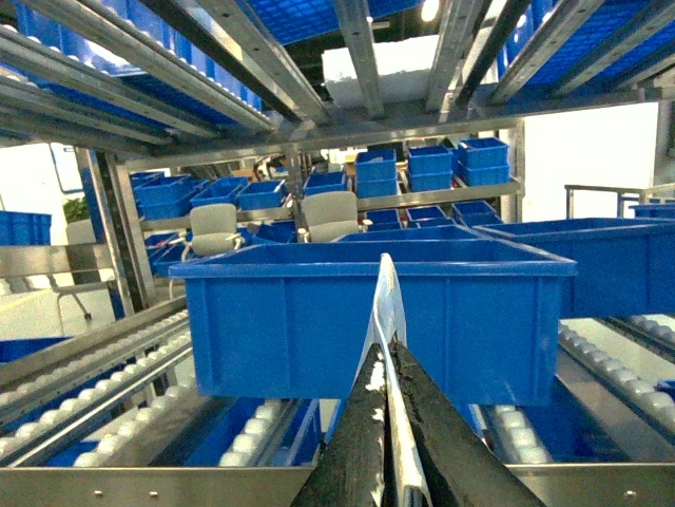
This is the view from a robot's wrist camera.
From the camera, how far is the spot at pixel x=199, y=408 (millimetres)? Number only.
545

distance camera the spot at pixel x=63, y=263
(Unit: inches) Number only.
42.1

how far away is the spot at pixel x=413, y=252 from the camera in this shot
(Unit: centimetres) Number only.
83.3

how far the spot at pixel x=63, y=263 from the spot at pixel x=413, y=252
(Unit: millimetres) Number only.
885

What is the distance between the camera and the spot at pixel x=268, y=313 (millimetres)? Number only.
518

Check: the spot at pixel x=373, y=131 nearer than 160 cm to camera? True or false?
true

